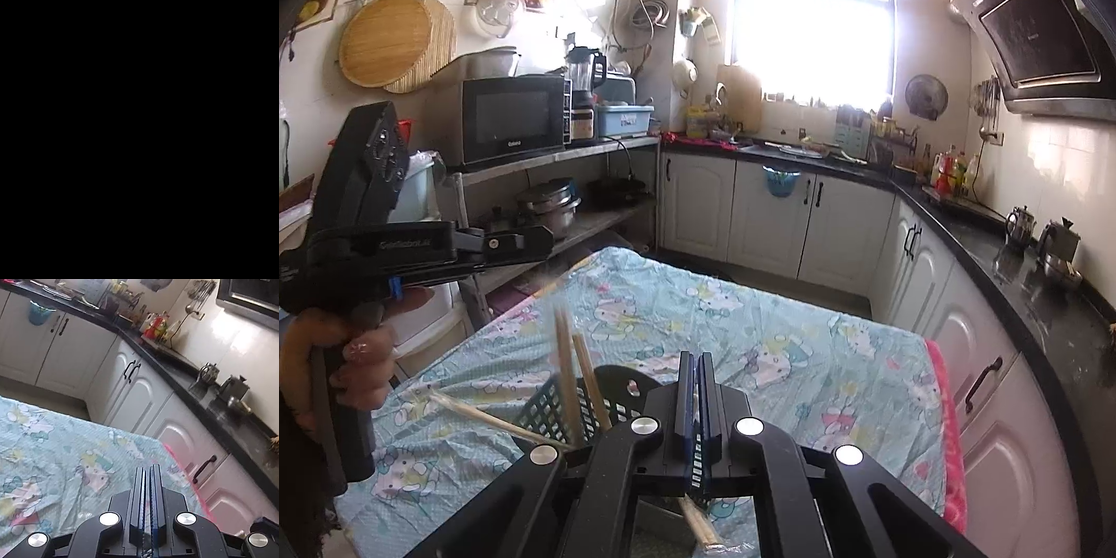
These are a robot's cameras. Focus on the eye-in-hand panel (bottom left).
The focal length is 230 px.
Give the depth of the spot at pixel column 262, row 509 relative to the camera. [mm] Leave out the unit. -> 526
Could you estimate how far the spot at pixel column 162, row 366 is from the camera? [mm] Leave out the unit. -> 1014
Looking at this photo, what's the depth of the spot at pixel column 85, row 451? [mm] Leave out the unit. -> 516
How far away from the viewer does the spot at pixel column 73, row 389 sit? [mm] Leave out the unit. -> 1687
Report the point-to-point distance between the spot at pixel column 177, row 401 and the spot at pixel column 73, row 389. [mm] Leave out the unit. -> 1020
